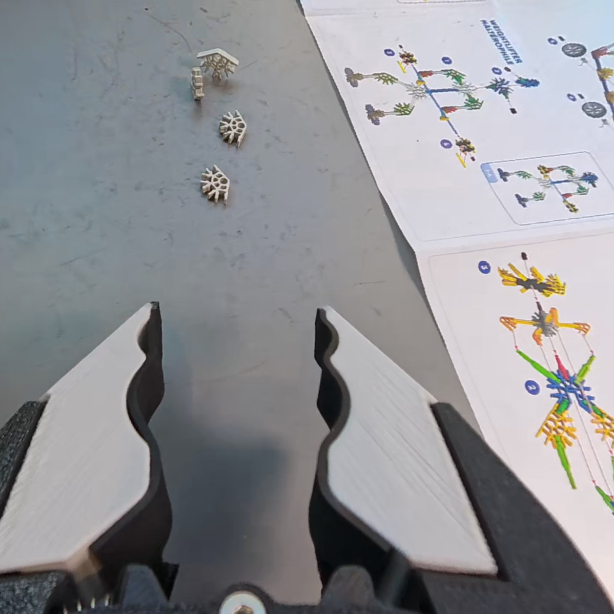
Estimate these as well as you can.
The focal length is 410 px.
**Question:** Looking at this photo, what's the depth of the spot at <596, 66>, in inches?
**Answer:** ~13.1 inches

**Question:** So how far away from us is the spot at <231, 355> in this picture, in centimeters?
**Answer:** ~17.1 centimeters

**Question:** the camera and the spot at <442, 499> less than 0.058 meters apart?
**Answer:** No

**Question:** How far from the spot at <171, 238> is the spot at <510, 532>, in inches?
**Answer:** ~6.7 inches

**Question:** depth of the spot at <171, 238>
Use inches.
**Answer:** ~7.5 inches

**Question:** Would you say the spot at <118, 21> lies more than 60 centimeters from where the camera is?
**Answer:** No

